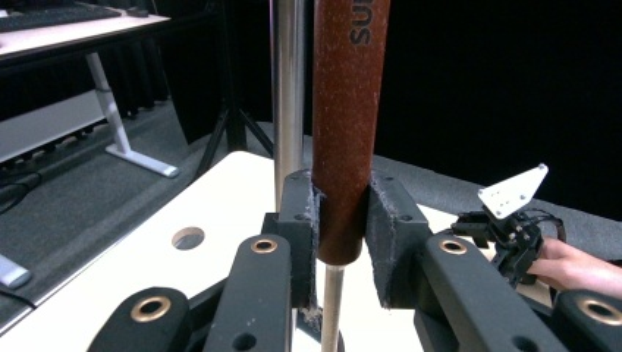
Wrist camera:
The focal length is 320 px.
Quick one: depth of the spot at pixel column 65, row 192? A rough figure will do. 1.6 meters.
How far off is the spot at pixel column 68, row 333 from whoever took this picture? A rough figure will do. 0.4 meters.
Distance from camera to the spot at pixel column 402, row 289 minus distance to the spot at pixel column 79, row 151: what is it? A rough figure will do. -1.8 meters.
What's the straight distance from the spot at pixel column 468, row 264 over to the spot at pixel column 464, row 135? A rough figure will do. 1.4 meters.
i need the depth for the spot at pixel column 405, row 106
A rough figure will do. 1.3 meters.
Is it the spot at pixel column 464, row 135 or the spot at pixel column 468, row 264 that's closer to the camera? The spot at pixel column 468, row 264.
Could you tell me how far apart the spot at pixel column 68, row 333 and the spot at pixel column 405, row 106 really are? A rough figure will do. 1.2 meters.
